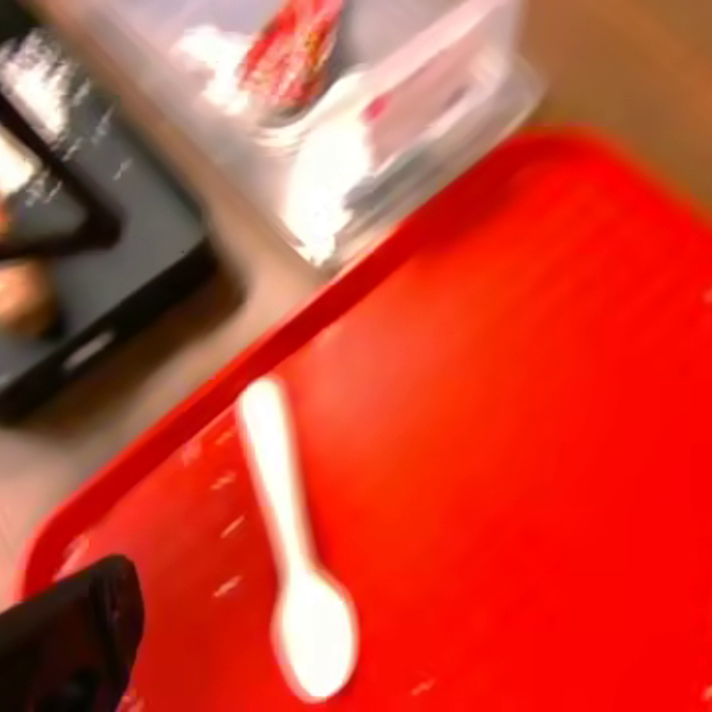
In the approach direction, what's the distance between the fingertips and the wrapper? 0.367 meters
Along the tool's pointing axis, how far past the tip is the spoon? 0.186 meters
what sideways move puts the gripper in line with the wrapper? Left 0.090 meters
